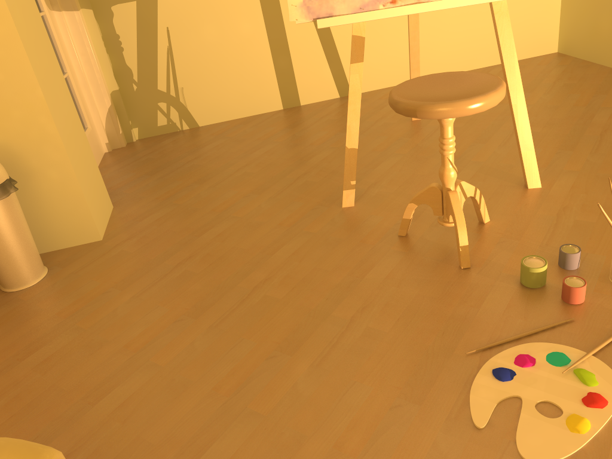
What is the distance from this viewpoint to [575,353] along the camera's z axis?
133 centimetres

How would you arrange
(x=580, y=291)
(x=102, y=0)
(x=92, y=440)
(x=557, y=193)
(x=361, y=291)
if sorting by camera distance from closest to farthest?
(x=92, y=440) < (x=580, y=291) < (x=361, y=291) < (x=557, y=193) < (x=102, y=0)

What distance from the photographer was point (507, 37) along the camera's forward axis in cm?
193

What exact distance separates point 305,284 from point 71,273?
984mm

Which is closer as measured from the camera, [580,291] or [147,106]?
[580,291]

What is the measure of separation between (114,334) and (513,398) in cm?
120

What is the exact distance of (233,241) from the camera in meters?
2.12

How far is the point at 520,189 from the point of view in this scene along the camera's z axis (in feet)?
6.95

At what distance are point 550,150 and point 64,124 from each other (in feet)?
6.89

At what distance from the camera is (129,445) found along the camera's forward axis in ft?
4.29

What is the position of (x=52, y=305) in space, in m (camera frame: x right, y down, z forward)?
(-0.92, 0.28, 1.92)

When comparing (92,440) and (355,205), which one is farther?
(355,205)

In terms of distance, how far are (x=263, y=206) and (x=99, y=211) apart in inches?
29.0

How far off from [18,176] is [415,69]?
194 centimetres

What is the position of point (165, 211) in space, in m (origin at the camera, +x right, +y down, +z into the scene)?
(-0.66, -0.09, 2.47)

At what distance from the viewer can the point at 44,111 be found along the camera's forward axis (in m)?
2.03

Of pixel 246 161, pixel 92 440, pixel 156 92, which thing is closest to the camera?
pixel 92 440

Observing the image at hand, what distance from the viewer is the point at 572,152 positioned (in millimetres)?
2330

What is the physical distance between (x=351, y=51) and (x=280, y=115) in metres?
1.53

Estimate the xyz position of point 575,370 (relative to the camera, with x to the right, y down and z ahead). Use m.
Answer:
(0.65, 0.34, 1.28)

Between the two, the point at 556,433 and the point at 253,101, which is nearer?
the point at 556,433

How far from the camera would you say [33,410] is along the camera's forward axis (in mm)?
1467

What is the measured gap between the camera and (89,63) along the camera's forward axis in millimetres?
3174
